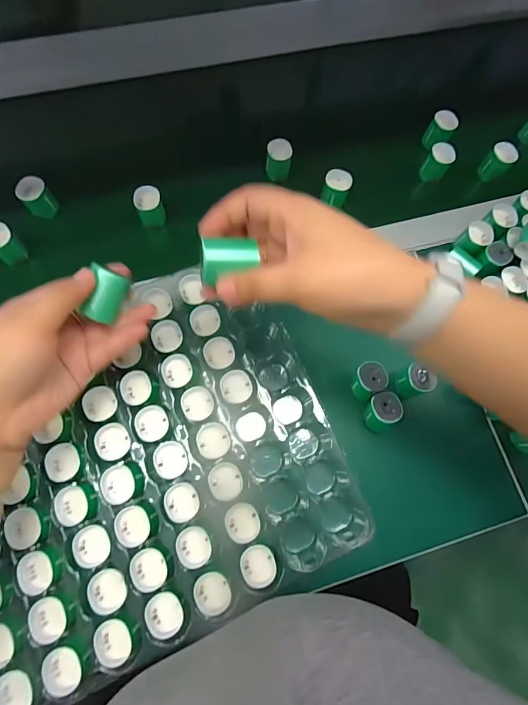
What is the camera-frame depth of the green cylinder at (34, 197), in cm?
41.4
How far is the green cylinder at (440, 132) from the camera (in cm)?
47.6
